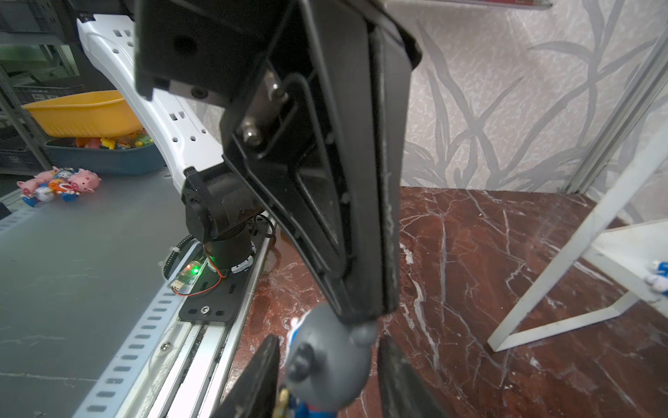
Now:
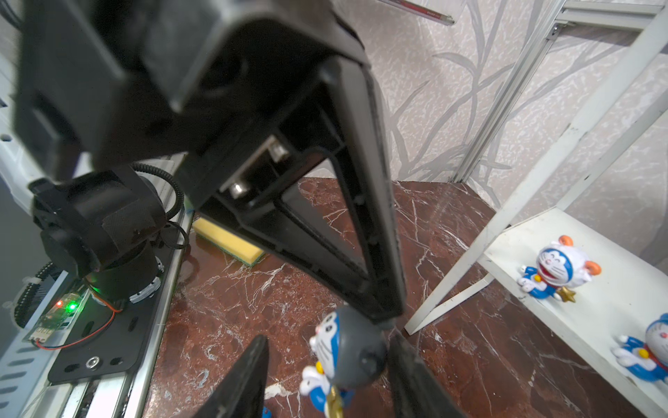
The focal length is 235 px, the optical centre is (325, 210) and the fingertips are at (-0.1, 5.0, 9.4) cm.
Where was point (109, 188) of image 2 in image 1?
[227, 177]
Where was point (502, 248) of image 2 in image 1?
[625, 244]
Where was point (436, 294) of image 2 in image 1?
[523, 303]
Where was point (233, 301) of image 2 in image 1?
[308, 285]
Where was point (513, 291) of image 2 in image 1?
[640, 293]
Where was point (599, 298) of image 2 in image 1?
out of view
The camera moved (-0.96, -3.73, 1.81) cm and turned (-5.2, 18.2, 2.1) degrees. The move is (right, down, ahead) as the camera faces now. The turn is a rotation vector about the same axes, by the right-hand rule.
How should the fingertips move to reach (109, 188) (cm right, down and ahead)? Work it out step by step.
In image 1: (227, 177)
Lens distortion: small
Without the rotation = (227, 177) rotated by (5.2, -18.2, -2.1) degrees = (117, 151)
Parallax in y = 151 − 188 = -37 px
Pixels from centre = 151 − 210 = -59 px
Depth = (focal length × move down − pixels from centre × move ahead) / parallax = (235 × (-3.73) − (-59) × 1.81) / (-37) = (-876.55 − (-106.79)) / (-37) = -769.76 / (-37) = 20.8 cm
Right of the camera = (x − centre x) × depth / focal length = (109 − 325) × 20.8 / 235 = -19.1 cm
Down from the camera = (y − centre y) × depth / focal length = (188 − 210) × 20.8 / 235 = -1.9 cm
From the fingertips = (right, down, depth) − fingertips = (-19.1, -1.9, 20.8) − (-0.1, 5.0, 9.4) = (-19.0, -6.9, 11.4) cm
Would the fingertips close on that exact spot? no
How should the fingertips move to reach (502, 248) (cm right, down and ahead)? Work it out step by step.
In image 1: (625, 244)
Lens distortion: small
Without the rotation = (625, 244) rotated by (5.2, -18.2, -2.1) degrees = (481, 209)
Parallax in y = 209 − 248 = -39 px
Pixels from centre = 209 − 210 = -1 px
Depth = (focal length × move down − pixels from centre × move ahead) / parallax = (235 × (-3.73) − (-1) × 1.81) / (-39) = (-876.55 − (-1.81)) / (-39) = -874.74 / (-39) = 22.4 cm
Right of the camera ≈ 17.0 cm
Down from the camera ≈ 3.4 cm
From the fingertips = (right, down, depth) − fingertips = (17.0, 3.4, 22.4) − (-0.1, 5.0, 9.4) = (17.1, -1.6, 13.0) cm
Would the fingertips close on that exact spot? no
